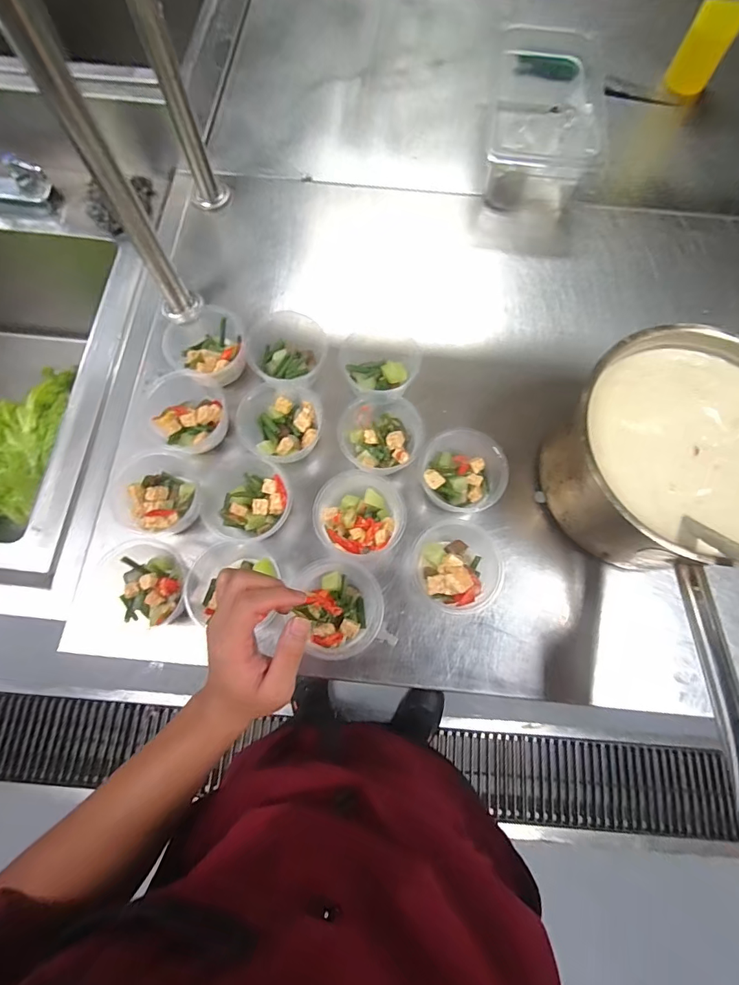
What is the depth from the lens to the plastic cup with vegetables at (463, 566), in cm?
50.1
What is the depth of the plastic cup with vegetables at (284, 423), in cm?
56.3
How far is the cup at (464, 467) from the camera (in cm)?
52.6
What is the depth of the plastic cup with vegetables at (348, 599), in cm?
48.8
